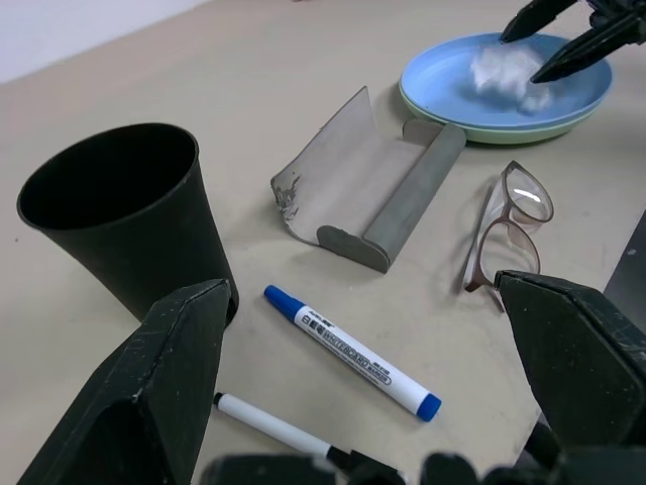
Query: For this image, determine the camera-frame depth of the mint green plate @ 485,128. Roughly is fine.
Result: The camera is 318 mm from the mint green plate @ 485,128.
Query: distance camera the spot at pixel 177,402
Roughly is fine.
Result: 68 mm from the camera.
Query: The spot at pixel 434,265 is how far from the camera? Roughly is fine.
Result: Maybe 255 mm.
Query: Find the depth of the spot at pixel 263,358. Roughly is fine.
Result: Roughly 223 mm.
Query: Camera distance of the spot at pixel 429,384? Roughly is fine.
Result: The camera is 208 mm from the spot at pixel 429,384.
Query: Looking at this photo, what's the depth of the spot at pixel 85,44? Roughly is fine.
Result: Roughly 602 mm.
